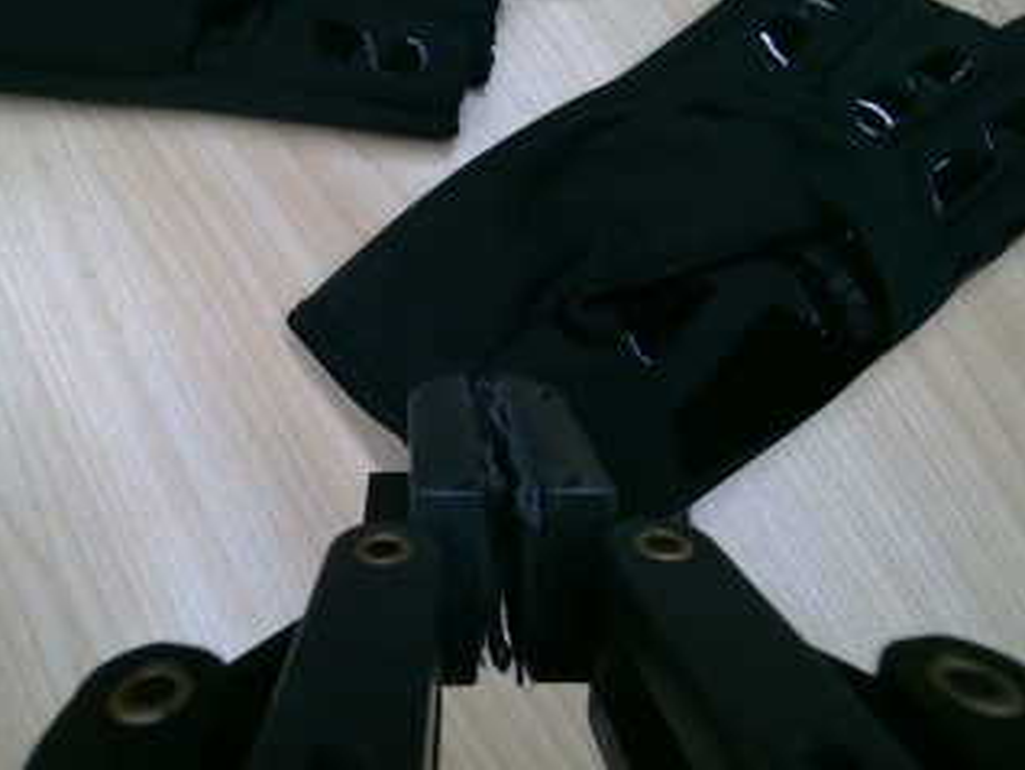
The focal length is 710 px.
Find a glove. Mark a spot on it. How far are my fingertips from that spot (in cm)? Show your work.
Where the fingertips would meet: pixel (474, 422), depth ≈ 11.2 cm
Glove: pixel (683, 253), depth ≈ 16.7 cm
Forward = object depth - fingertip depth = 16.7 - 11.2 = 5.5 cm
Right of the fingertips ≈ 5.4 cm
Down from the fingertips ≈ -3.7 cm
Total distance = √(forward² + right² + down²) = √(5.5² + 5.4² + (-3.7)²) = 8.5 cm
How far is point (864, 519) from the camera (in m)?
0.177
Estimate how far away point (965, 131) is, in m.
0.178
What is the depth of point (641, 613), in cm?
6.2
